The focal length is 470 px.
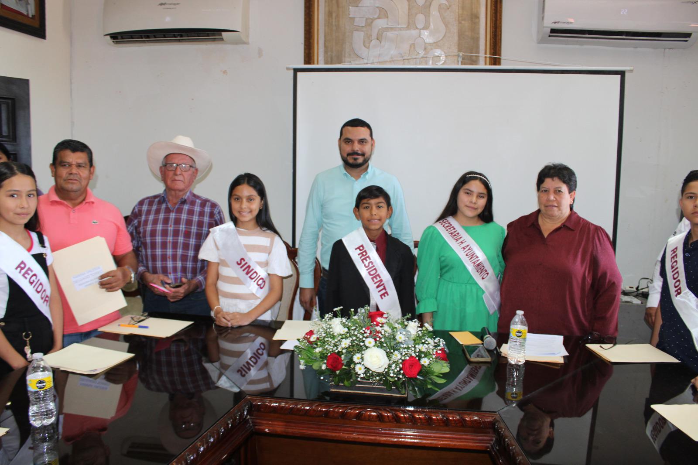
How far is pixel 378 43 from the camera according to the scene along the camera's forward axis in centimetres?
369

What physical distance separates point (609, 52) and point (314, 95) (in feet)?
7.57

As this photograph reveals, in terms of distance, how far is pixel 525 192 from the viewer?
3508mm

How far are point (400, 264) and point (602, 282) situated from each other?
0.90 meters

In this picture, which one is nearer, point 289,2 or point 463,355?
point 463,355

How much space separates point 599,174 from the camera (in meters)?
3.42

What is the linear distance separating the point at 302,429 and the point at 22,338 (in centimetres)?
115

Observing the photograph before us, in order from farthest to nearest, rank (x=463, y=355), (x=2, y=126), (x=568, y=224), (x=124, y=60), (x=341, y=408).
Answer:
(x=124, y=60)
(x=2, y=126)
(x=568, y=224)
(x=463, y=355)
(x=341, y=408)

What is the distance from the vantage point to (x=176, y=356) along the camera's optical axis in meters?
1.71

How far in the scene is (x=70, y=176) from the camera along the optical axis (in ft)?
7.18

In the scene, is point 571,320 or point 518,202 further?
point 518,202

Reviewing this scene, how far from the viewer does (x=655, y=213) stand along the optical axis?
12.1 feet

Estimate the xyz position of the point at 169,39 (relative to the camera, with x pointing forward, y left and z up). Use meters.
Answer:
(3.77, 1.45, 1.56)

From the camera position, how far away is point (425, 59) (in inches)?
145

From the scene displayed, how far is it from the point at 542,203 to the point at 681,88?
7.99 ft

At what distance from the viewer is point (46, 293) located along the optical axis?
1.82 meters

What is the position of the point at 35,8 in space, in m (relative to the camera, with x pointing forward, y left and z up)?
(3.58, 2.41, 1.72)

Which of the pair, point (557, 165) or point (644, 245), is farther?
point (644, 245)

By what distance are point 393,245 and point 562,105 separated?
200cm

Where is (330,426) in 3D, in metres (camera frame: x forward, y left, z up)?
(1.37, 0.05, -0.57)

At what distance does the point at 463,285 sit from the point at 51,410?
68.1 inches

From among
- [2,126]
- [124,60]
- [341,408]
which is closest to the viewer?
[341,408]

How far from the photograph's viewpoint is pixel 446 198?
3553 mm
